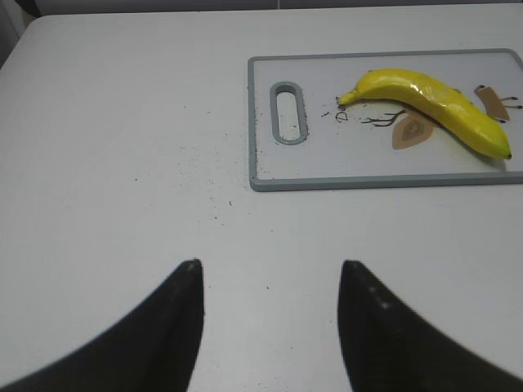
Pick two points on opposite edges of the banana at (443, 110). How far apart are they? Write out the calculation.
True size ≈ 16.0 cm
Edge pixels: (358, 81), (503, 131)
Size in the image = √((503 − 358)² + (131 − 81)²) = 153 px
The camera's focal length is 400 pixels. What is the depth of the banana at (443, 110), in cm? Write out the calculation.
Distance from the camera = focal length × true size ÷ size in the image = 400 × 16.0 ÷ 153 = 41.8 cm
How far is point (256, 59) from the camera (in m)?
0.552
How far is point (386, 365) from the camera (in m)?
0.079
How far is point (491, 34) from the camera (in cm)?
56.2
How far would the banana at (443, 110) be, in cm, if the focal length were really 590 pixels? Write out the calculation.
Distance from the camera = focal length × true size ÷ size in the image = 590 × 16.0 ÷ 153 = 61.7 cm
